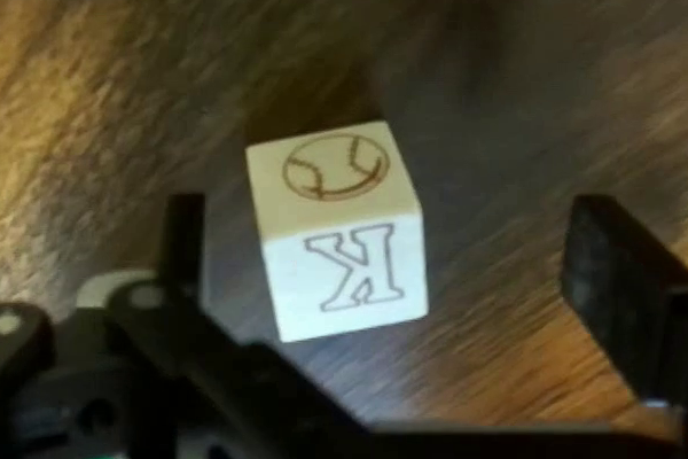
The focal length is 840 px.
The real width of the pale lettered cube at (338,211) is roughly three centimetres.
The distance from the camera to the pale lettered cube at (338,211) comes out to sixteen centimetres.
